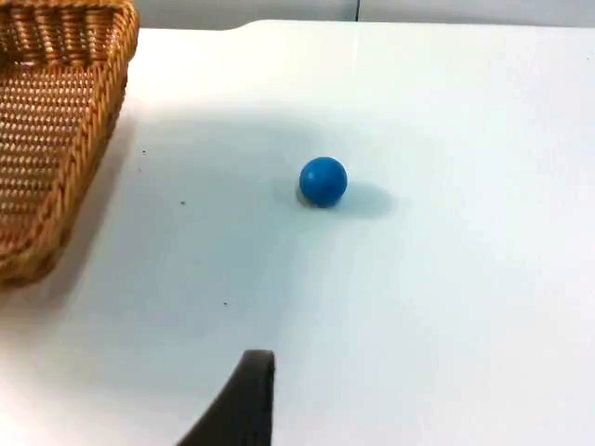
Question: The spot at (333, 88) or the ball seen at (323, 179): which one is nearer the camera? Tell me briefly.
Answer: I'd say the ball seen at (323, 179).

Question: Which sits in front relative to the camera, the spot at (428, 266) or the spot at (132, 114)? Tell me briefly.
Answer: The spot at (428, 266) sits closer.

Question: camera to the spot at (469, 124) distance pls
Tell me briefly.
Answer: Estimated at 613 millimetres.

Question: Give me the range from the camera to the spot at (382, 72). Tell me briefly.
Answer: Roughly 673 millimetres from the viewpoint.

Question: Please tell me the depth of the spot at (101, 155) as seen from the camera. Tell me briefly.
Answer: Depth: 491 millimetres.

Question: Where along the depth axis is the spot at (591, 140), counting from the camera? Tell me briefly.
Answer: Close to 598 millimetres.

